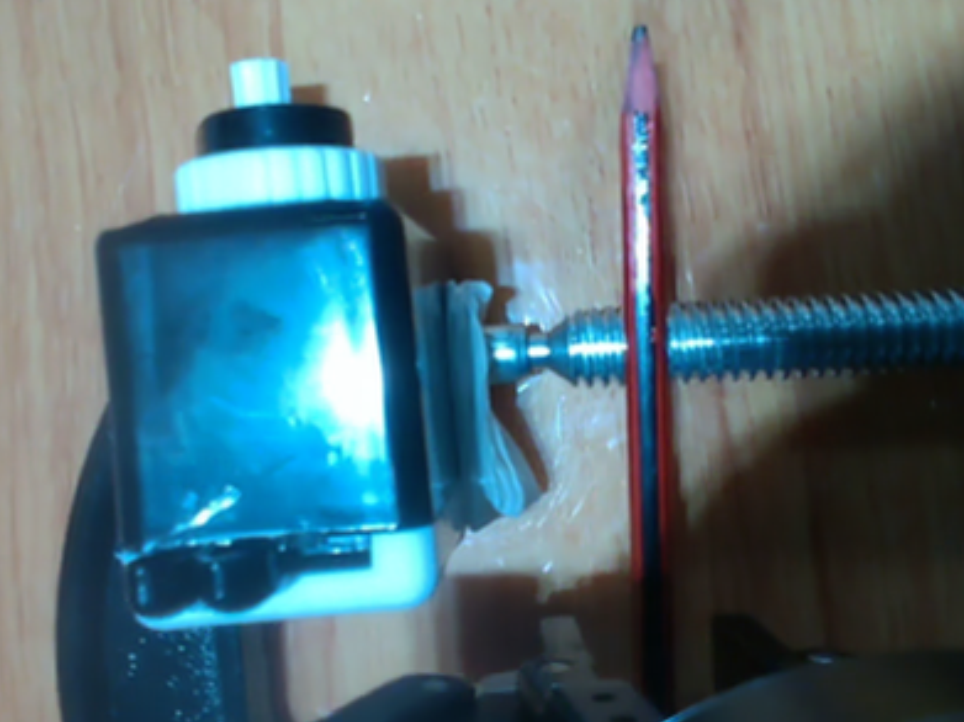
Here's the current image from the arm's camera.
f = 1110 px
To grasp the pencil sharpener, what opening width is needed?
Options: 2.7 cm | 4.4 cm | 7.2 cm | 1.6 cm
4.4 cm
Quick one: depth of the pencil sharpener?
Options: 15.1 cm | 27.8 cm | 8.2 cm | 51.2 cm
15.1 cm
